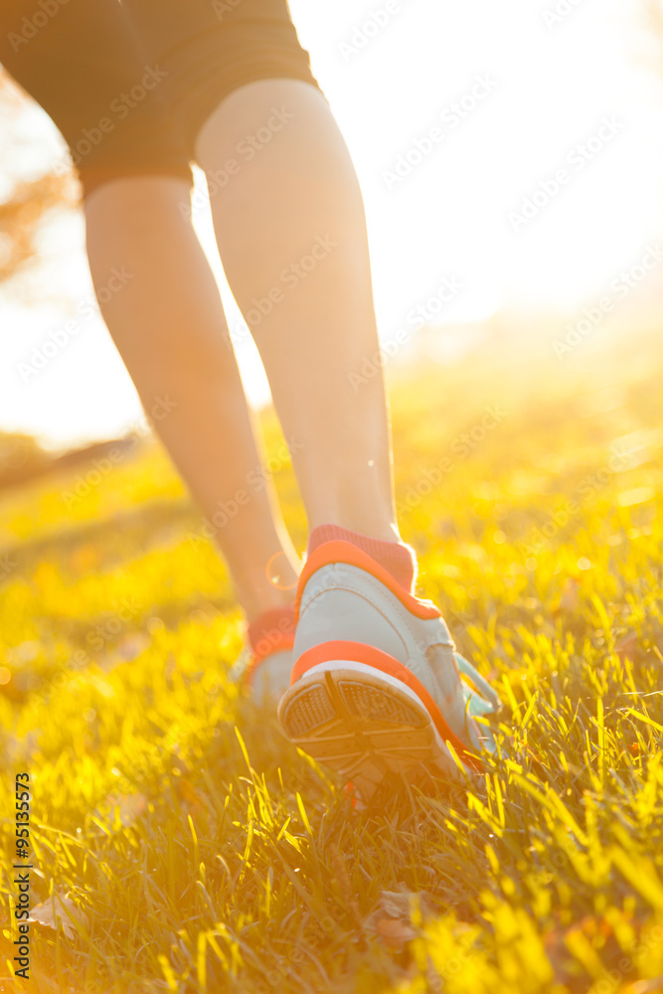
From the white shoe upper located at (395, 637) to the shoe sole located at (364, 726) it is 59mm.
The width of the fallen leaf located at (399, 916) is 35mm.
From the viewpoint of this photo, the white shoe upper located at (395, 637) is 549mm away.
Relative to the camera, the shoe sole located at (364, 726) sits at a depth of 518mm.
